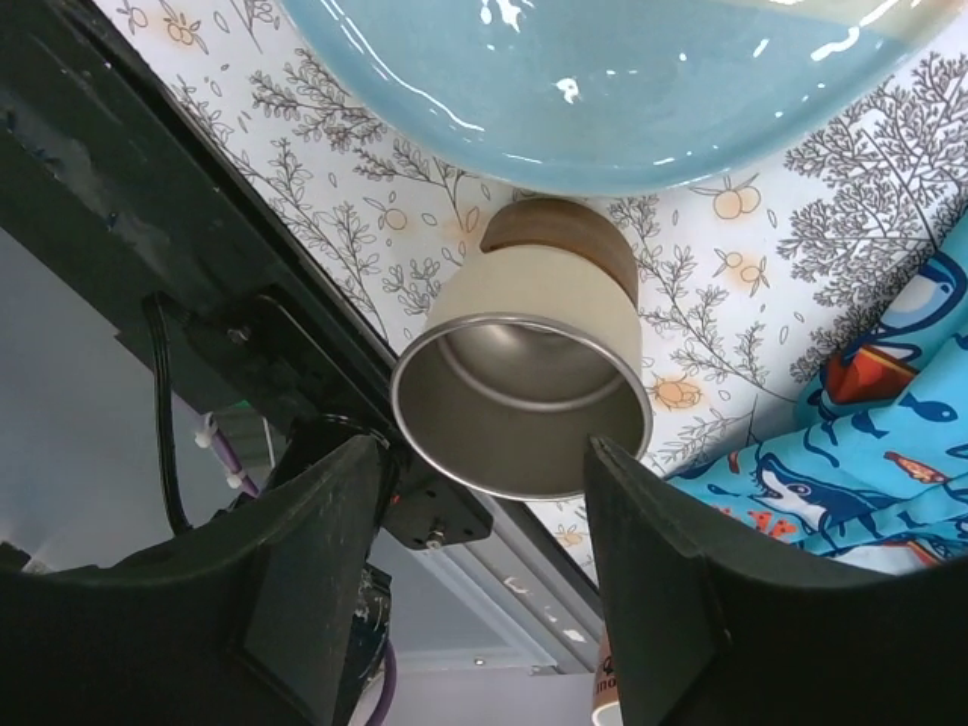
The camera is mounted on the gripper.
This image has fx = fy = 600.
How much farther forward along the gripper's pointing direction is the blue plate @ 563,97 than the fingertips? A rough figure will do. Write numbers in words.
Four inches
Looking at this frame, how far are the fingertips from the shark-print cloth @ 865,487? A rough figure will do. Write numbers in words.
Seven inches
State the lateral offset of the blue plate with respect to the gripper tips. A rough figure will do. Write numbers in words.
One inch right
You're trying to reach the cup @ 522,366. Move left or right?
Right
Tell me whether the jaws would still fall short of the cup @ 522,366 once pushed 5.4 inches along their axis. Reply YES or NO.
NO
